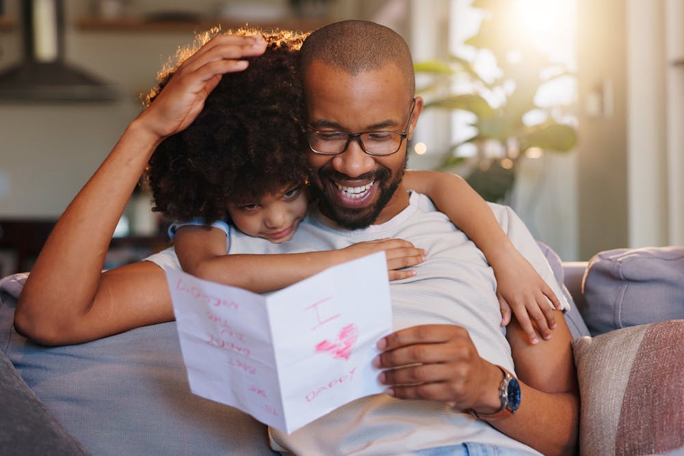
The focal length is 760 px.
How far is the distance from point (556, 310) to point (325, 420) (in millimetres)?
449

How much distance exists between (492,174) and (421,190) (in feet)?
5.14

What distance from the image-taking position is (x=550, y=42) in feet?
11.8

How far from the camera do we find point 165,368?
131 cm

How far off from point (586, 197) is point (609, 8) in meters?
0.76

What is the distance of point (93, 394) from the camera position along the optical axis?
1.28 metres

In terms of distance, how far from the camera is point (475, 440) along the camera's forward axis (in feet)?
3.76

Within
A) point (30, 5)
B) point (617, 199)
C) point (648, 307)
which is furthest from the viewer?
point (30, 5)

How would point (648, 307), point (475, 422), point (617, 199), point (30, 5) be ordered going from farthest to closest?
point (30, 5)
point (617, 199)
point (648, 307)
point (475, 422)

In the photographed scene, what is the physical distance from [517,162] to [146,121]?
2186mm

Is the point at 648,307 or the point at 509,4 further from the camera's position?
the point at 509,4

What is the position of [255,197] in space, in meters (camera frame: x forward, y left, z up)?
(1.29, 0.15, 0.05)

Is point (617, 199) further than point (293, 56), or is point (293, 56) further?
point (617, 199)

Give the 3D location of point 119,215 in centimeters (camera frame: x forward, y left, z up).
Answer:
(124, 36, 2)

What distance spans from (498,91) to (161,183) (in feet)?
7.48

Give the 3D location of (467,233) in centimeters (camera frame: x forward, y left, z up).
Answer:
(137, -23, -1)

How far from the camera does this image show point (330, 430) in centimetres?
117

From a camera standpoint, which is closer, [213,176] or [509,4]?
[213,176]

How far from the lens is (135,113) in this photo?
609 centimetres

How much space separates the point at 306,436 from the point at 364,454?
0.39ft

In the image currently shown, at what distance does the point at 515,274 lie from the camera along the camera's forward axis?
129 cm

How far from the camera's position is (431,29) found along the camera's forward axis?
4.76 m

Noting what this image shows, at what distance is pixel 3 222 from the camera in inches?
211
